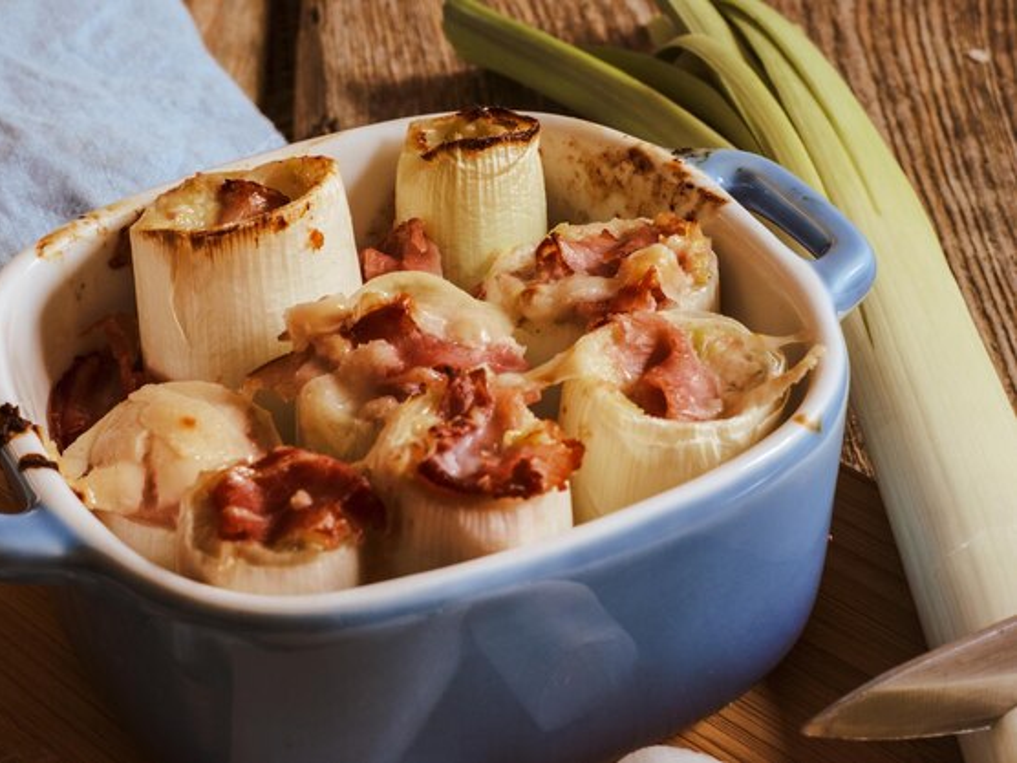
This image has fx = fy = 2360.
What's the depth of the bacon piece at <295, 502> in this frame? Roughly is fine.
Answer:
16 inches
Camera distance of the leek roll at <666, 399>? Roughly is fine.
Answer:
17 inches
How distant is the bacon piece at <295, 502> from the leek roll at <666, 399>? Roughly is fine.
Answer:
3 inches
